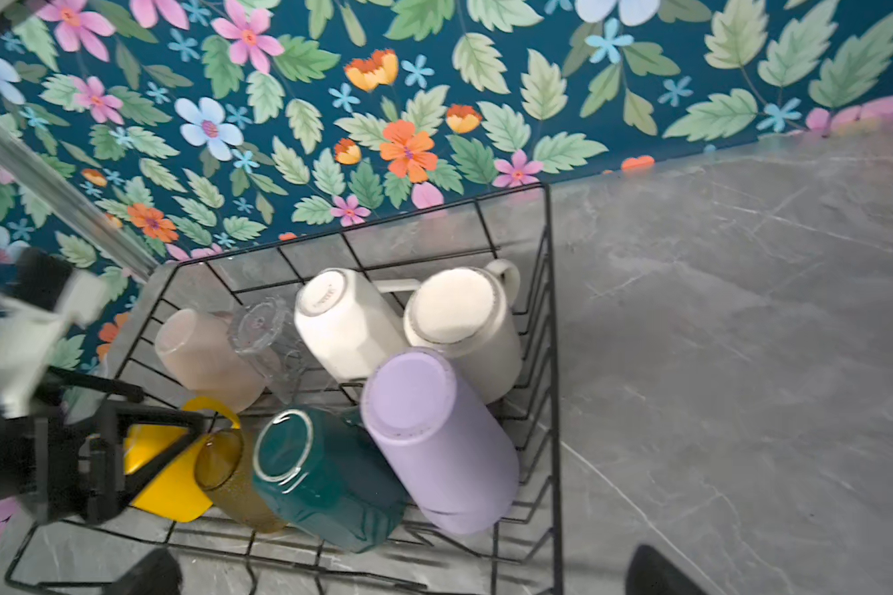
* **breadth of the lilac tumbler at x=446, y=446:** 2.7 inches.
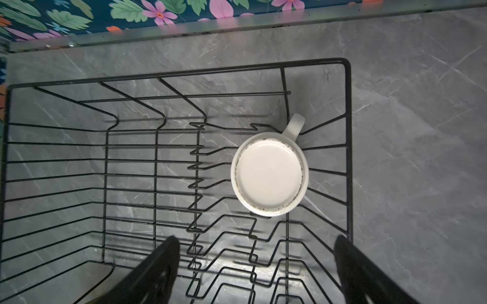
* **breadth of the white cup at x=269, y=171:** 3.0 inches.
